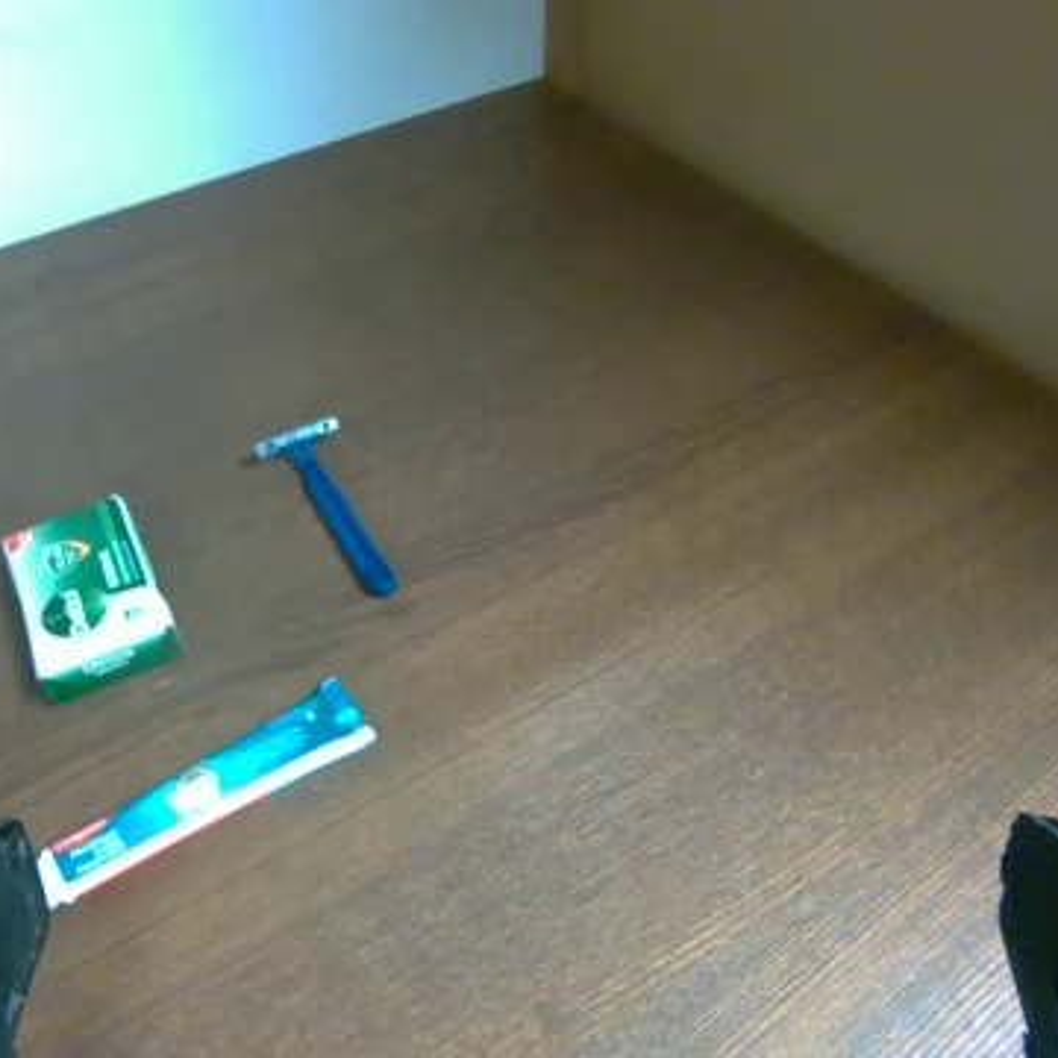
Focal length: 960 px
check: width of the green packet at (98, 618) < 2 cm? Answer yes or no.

No.

